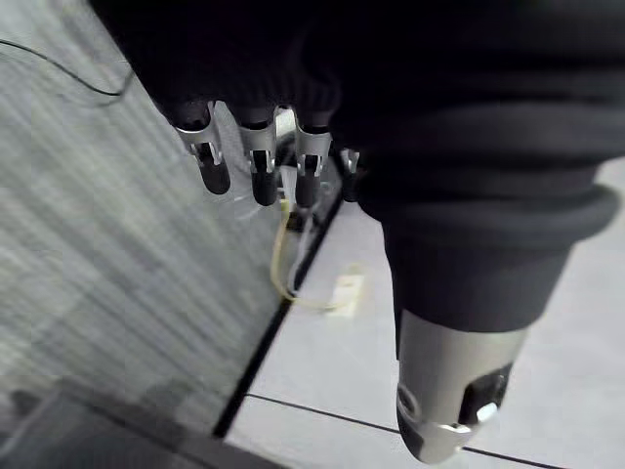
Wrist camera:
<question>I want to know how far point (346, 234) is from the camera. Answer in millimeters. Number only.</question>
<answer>1111</answer>
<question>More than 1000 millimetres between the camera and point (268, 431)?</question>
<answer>no</answer>
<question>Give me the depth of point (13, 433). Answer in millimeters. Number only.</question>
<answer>449</answer>
